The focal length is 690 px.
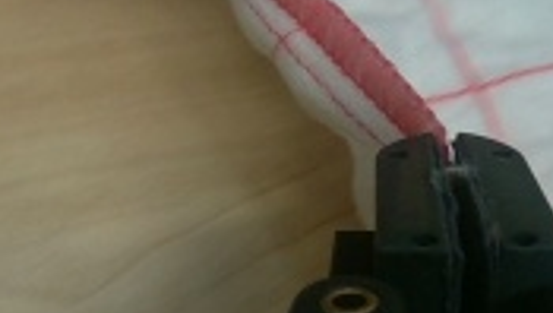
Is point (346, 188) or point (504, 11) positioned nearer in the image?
point (346, 188)

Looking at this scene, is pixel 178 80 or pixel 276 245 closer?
pixel 276 245

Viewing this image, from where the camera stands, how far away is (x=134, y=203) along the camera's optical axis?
15.4 cm

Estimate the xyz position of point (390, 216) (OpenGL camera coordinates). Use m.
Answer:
(0.015, -0.008, -0.086)

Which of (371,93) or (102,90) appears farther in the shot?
(102,90)

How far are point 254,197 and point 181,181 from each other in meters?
0.016

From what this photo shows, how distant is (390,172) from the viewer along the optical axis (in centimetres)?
9.8

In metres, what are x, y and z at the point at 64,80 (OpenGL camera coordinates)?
(-0.048, 0.018, -0.169)

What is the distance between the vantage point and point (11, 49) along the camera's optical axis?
0.172 metres

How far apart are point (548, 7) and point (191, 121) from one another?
116 millimetres

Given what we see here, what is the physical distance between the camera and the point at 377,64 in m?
0.142

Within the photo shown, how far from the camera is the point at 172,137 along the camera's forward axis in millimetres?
164

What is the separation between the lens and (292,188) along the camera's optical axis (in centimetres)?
16.0

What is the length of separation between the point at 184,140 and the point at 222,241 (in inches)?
1.07

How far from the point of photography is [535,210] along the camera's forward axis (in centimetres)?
8.4

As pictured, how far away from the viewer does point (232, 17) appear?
18.5cm

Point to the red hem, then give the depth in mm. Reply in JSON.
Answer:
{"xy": [342, 45], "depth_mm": 150}

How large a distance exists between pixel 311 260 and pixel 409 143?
5.0 centimetres
